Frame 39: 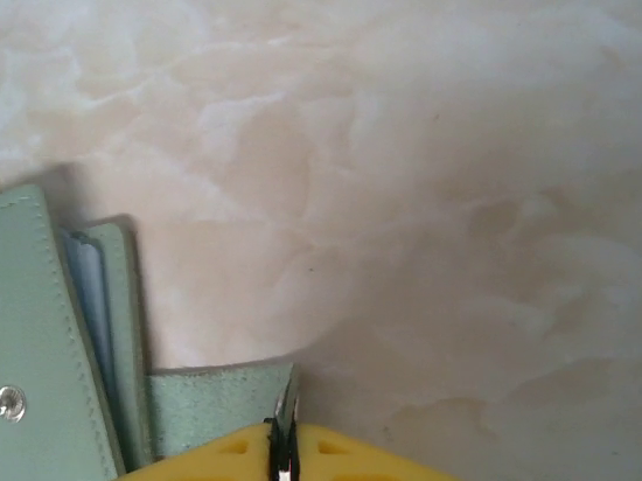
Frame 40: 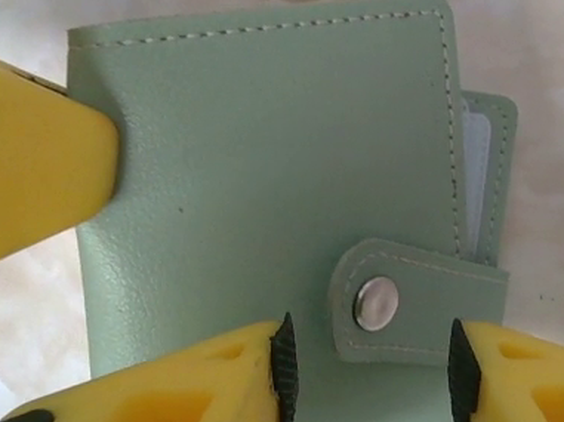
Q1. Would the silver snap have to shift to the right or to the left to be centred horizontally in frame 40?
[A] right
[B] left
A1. [B] left

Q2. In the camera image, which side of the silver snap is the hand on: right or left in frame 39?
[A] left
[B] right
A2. [B] right

